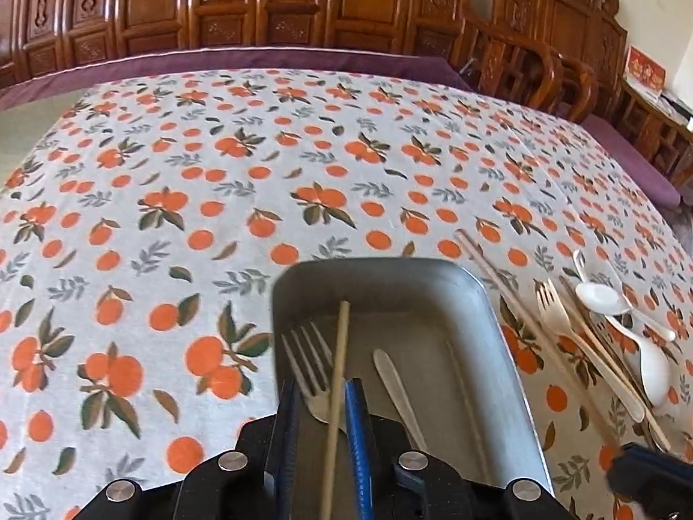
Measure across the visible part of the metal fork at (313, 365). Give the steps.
Real size: about 4.9 cm
Opposite edges: (298, 326), (329, 406)
Apparent size = sqrt((329 - 298)^2 + (406 - 326)^2) = 86 px
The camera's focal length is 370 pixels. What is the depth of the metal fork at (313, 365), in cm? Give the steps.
Depth = focal length * real size / apparent size = 370 * 4.9 / 86 = 21.1 cm
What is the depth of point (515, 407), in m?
0.167
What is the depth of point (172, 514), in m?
0.066
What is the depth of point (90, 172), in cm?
32.1
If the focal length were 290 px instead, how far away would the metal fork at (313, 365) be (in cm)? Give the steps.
Depth = focal length * real size / apparent size = 290 * 4.9 / 86 = 16.5 cm
